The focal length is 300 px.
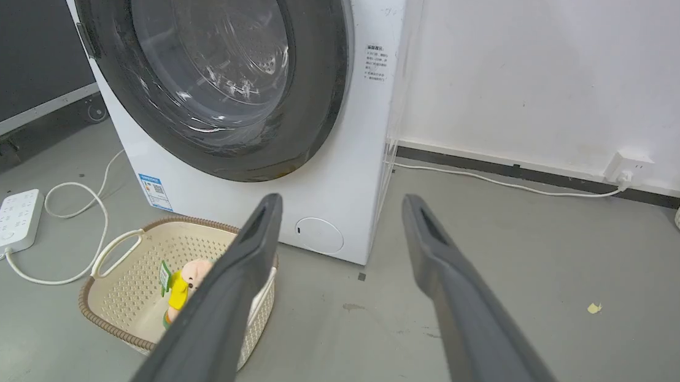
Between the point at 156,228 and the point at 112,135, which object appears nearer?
the point at 156,228

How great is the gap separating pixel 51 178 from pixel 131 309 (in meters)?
0.721

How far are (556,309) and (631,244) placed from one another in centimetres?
37.4

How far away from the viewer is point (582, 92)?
2.687 feet

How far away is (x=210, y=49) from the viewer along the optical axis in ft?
1.743

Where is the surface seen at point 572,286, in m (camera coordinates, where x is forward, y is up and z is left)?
(0.698, -0.222, -0.541)

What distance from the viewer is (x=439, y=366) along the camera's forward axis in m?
0.552

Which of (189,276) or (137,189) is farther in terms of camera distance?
(137,189)

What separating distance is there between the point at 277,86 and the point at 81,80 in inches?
43.50

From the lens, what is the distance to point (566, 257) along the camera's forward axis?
76.7 cm

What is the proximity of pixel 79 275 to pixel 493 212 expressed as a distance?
1.075 m

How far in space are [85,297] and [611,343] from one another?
3.177 ft

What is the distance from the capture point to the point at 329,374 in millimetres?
535

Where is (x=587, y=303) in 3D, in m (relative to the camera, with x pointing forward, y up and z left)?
(0.662, -0.251, -0.547)

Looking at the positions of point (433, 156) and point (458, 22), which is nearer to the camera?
point (458, 22)

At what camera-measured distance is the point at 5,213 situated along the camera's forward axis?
0.765 m

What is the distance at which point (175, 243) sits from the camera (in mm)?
628

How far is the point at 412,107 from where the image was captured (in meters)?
0.979

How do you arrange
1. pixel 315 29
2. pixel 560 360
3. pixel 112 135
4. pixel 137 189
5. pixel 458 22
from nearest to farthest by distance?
pixel 315 29 < pixel 560 360 < pixel 458 22 < pixel 137 189 < pixel 112 135

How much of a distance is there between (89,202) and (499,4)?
4.160 ft

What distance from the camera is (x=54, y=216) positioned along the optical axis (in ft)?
2.634

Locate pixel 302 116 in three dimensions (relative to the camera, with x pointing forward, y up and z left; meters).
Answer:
(0.451, 0.113, 0.057)

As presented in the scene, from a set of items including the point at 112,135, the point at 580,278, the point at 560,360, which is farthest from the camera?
the point at 112,135
